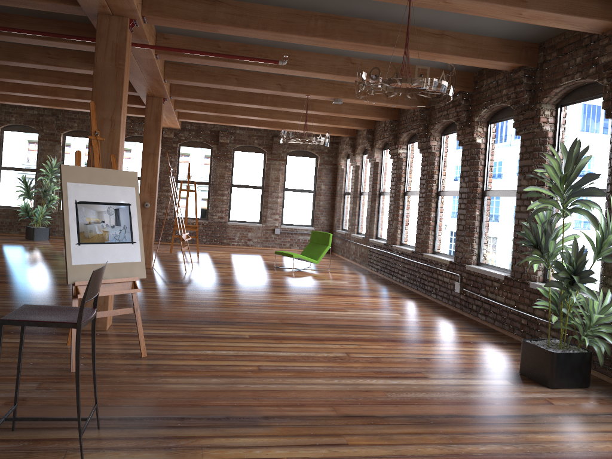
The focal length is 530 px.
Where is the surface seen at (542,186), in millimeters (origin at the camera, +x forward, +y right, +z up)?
(5961, 2661, 206)

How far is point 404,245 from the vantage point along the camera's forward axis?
10.1m

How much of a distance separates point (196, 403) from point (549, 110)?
483cm

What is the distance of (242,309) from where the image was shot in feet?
21.7

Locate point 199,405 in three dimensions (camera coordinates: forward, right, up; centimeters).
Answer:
(353, -71, -134)

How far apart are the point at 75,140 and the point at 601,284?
42.2ft

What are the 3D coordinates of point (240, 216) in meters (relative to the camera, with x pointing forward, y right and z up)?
(14.78, -1.83, -0.32)

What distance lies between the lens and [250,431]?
10.5ft

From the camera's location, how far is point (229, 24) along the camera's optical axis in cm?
536

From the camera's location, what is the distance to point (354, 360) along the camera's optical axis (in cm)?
480

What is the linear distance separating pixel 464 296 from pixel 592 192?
3.42 m

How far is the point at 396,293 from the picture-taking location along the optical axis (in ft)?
28.8

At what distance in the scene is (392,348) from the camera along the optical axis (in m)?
5.30

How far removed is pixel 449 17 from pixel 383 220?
21.1ft

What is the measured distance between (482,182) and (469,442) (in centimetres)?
473

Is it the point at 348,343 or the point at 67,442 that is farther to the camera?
the point at 348,343

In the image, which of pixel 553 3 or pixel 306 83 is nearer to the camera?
pixel 553 3

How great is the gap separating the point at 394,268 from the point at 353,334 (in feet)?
14.8

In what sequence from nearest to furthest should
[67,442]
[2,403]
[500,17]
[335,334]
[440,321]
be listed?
[67,442] → [2,403] → [500,17] → [335,334] → [440,321]

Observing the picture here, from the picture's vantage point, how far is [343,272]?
36.0 ft

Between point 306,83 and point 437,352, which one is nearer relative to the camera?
point 437,352

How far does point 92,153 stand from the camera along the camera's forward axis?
5137 mm

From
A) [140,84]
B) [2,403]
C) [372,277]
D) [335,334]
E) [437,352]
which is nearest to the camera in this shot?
[2,403]
